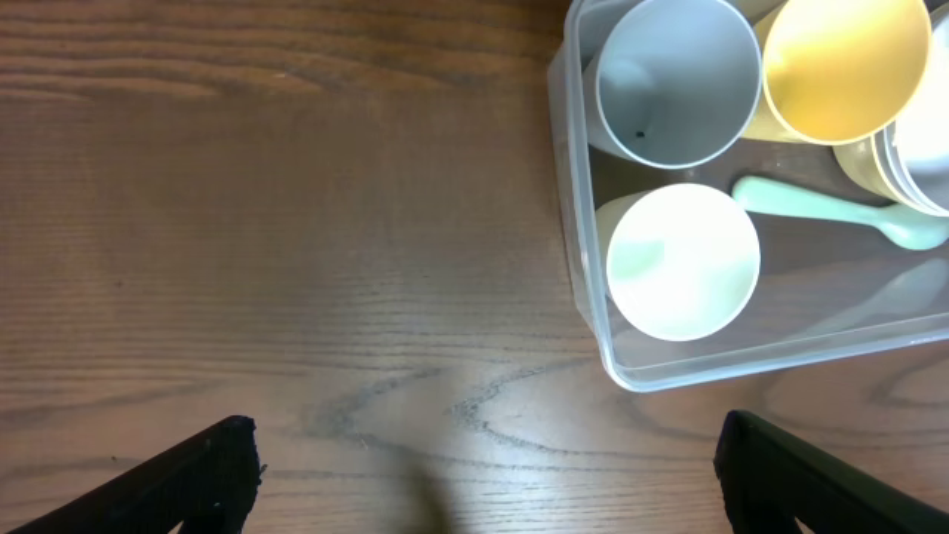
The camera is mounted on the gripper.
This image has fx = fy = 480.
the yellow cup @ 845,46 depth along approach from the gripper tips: 18.8cm
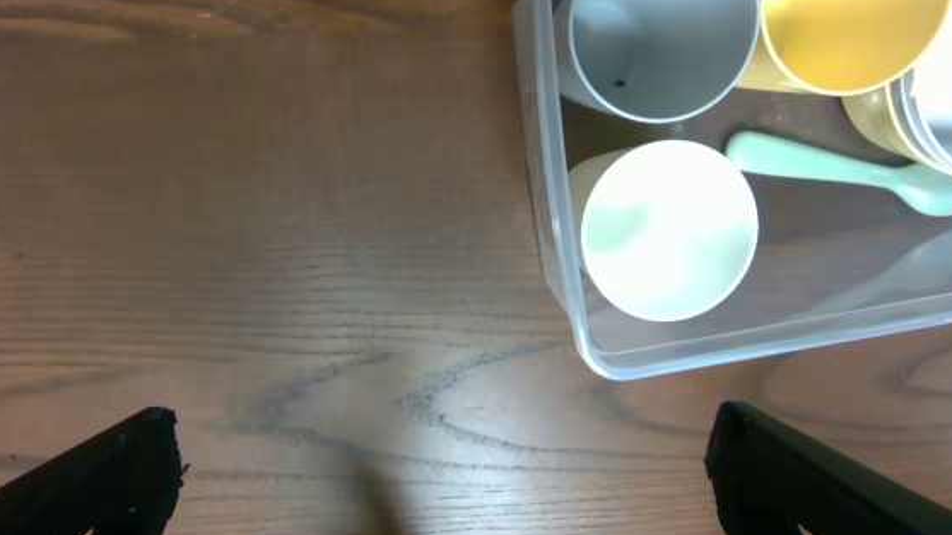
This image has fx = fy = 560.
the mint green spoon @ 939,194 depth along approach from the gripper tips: 22.0cm
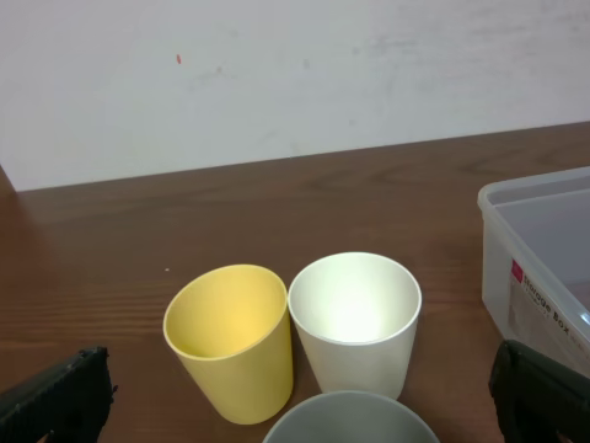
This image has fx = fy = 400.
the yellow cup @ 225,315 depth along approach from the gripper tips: 14.9cm
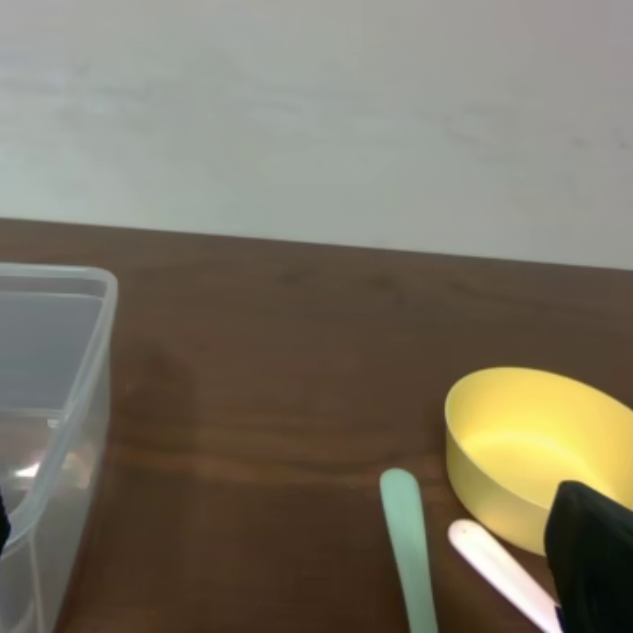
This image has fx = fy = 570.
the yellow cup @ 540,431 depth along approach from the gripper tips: 22.6cm
